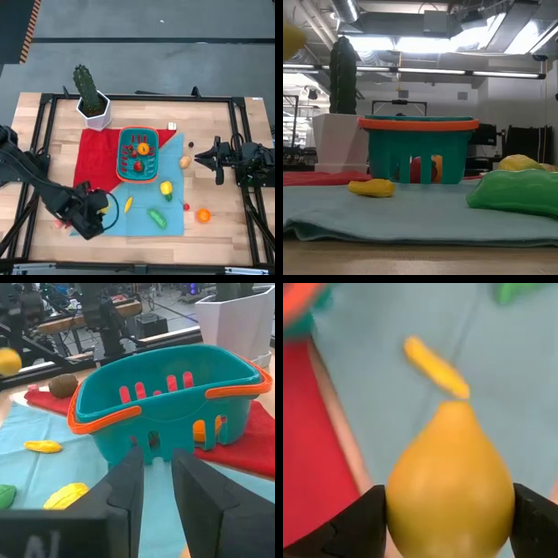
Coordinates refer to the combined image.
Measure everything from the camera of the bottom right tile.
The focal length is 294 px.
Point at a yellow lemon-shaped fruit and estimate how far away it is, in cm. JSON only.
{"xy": [450, 496], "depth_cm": 8.8}
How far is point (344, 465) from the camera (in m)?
0.23
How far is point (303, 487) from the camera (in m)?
0.22
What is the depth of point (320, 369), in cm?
23.7
